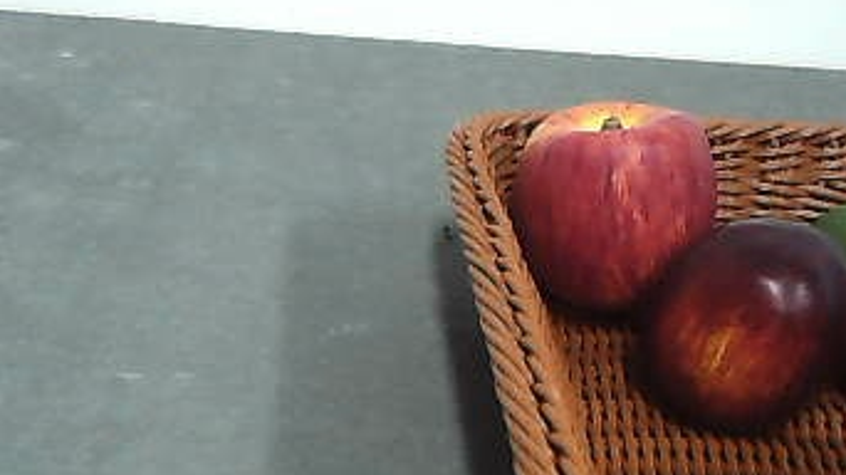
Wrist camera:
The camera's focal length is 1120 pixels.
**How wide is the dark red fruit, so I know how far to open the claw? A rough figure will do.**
approximately 7 cm

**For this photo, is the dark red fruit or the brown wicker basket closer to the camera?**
the brown wicker basket

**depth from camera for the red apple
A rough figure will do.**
approximately 36 cm

